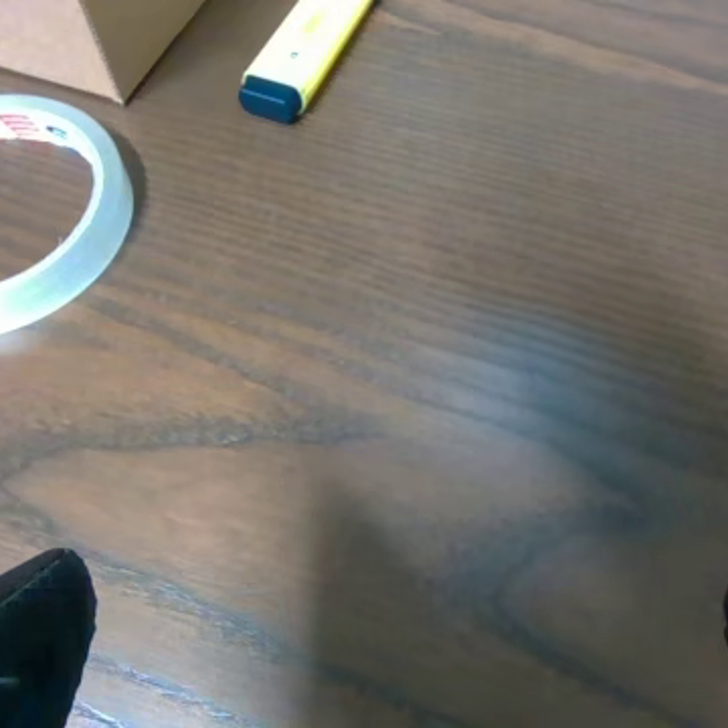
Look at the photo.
the yellow marker distance (gripper tips) = 21 cm.
